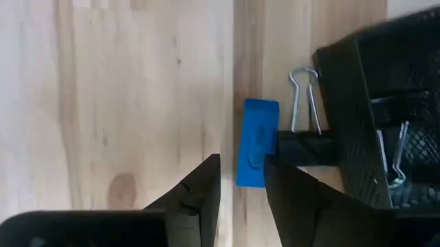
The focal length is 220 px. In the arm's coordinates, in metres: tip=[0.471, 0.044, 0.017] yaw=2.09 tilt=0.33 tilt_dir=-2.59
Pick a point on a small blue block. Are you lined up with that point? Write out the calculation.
Small blue block: at (256, 141)
Where the gripper would land: (242, 157)
Gap right in the image ≈ 0.007 m
Gap up in the image ≈ 0.009 m
Image right, in the arm's axes = (cos(yaw), sin(yaw)) = (cos(2.09), sin(2.09)) = (-0.496, 0.868)
Image up, in the arm's axes = (-sin(yaw), cos(yaw)) = (-0.868, -0.496)
Move = gap right × image right + gap up × image up = 0.007 × (-0.496, 0.868) + 0.009 × (-0.868, -0.496) = (-0.011, 0.002) m
Goal = tip + move = (0.471, 0.044) + (-0.011, 0.002) = (0.460, 0.046) m
Length of the move = √((-0.011)² + 0.002²) = 0.011 m
Lined up (within 0.02 m)? 0.011 < 0.02, so yes
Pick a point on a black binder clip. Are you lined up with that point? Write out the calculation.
Black binder clip: at (302, 147)
Where the gripper would land: (242, 157)
Gap right in the image ≈ 0.032 m
Gap up in the image ≈ 0.006 m
Image right, in the arm's axes = (cos(yaw), sin(yaw)) = (cos(2.09), sin(2.09)) = (-0.496, 0.868)
Image up, in the arm's axes = (-sin(yaw), cos(yaw)) = (-0.868, -0.496)
Move = gap right × image right + gap up × image up = 0.032 × (-0.496, 0.868) + 0.006 × (-0.868, -0.496) = (-0.021, 0.025) m
Goal = tip + move = (0.471, 0.044) + (-0.021, 0.025) = (0.450, 0.069) m
Length of the move = √((-0.021)² + 0.025²) = 0.033 m
Lined up (within 0.02 m)? 0.033 ≥ 0.02, so no
